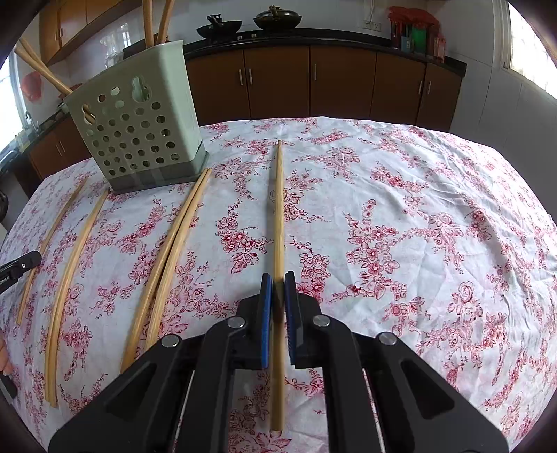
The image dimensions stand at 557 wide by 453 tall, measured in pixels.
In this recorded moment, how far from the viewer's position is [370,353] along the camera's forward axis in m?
0.065

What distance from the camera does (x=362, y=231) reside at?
6.08 inches

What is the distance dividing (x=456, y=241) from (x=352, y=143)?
0.561 ft

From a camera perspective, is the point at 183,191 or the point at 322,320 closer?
the point at 322,320

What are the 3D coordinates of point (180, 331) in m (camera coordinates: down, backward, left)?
(0.064, -0.111, 0.060)

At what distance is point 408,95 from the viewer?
104.8 centimetres

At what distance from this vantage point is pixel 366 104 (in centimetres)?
114.6

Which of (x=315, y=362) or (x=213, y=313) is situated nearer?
(x=315, y=362)

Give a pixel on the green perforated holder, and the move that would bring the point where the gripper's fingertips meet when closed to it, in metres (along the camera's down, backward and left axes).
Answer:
(140, 132), offset (-0.125, -0.029, 0.131)

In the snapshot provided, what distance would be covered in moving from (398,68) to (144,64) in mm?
1464

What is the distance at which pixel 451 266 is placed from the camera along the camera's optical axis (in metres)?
0.125

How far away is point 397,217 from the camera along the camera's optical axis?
0.532 feet

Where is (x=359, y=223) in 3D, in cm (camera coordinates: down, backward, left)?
(-0.2, -16.1, -6.4)

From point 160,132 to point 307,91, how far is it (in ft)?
4.038

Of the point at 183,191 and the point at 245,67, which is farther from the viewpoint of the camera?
the point at 245,67

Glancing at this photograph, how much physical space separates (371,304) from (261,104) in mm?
1345

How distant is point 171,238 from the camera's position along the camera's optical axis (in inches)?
6.05

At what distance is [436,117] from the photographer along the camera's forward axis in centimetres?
112.6
